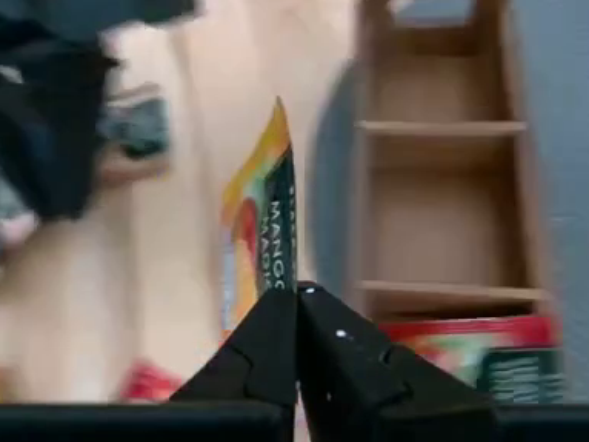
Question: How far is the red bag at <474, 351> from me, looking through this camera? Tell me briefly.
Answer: 198 millimetres, roughly.

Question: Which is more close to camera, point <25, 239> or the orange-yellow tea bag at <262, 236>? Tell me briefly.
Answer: The orange-yellow tea bag at <262, 236> is nearer.

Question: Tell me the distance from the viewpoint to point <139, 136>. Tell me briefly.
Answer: About 301 millimetres from the camera.

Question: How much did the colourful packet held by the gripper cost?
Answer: I can't tell what the packet cost from the photo.

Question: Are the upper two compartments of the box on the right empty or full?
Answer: Empty

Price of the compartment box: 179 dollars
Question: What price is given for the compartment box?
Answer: 179 dollars

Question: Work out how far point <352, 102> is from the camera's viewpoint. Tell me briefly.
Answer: Depth: 298 millimetres.

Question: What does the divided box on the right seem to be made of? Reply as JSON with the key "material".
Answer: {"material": "wood"}

